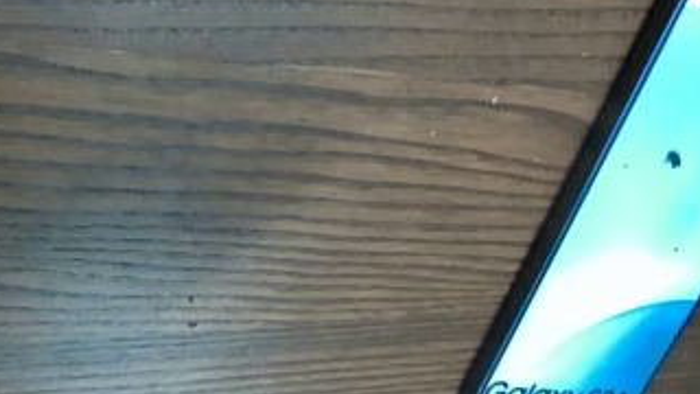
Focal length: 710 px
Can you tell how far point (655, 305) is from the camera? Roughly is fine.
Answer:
Estimated at 10 in.
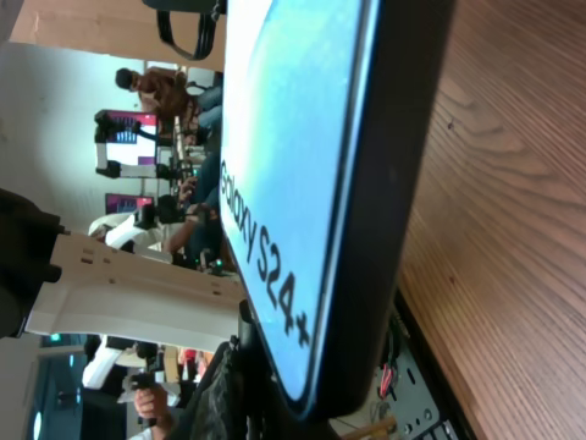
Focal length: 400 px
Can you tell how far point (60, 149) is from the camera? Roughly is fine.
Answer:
Estimated at 148 in.
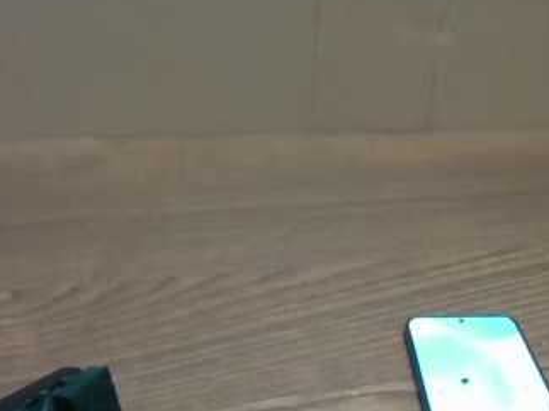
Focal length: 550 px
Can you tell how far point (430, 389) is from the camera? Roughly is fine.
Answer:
Estimated at 12 in.
